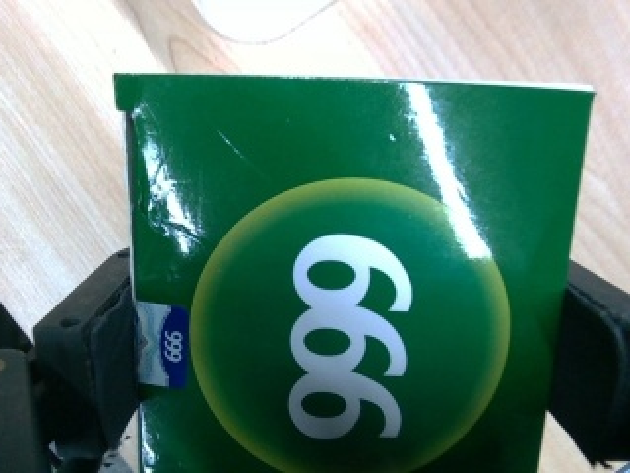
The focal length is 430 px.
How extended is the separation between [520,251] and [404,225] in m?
0.020

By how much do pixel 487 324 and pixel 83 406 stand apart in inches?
2.63

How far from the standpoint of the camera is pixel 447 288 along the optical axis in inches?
2.87

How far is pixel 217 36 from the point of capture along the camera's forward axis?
19.1 cm

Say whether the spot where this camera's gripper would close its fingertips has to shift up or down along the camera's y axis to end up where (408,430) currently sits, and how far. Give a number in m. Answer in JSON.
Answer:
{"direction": "down", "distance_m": 0.028}

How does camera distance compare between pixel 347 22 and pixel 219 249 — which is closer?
pixel 219 249

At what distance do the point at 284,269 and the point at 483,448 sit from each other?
0.049 meters

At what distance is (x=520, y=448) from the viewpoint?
0.262 ft

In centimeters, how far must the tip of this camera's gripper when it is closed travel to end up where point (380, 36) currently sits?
13.4

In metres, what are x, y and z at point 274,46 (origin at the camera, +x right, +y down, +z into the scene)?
(-0.019, -0.087, 0.194)

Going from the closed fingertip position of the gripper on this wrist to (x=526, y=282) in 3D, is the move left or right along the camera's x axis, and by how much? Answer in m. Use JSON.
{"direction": "right", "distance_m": 0.033}

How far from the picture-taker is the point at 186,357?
0.075 meters

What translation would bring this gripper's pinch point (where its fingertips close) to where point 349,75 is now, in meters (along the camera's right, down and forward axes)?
(0.013, -0.081, 0.086)

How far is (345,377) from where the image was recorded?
75 mm

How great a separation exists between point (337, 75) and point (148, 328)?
6.36 inches

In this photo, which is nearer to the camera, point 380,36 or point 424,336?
point 424,336

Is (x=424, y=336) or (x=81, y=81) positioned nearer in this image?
(x=424, y=336)

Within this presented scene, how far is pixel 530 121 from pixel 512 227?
1.7 centimetres

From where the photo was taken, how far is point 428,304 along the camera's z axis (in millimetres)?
73

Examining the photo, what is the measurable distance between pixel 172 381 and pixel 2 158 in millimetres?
169

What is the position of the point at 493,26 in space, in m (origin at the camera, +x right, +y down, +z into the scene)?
(0.083, -0.098, 0.203)

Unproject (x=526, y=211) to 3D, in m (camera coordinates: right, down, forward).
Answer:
(0.034, -0.004, 0.071)

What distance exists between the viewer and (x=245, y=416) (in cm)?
7.6

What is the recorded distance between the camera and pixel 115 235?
191mm

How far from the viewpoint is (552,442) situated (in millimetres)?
214
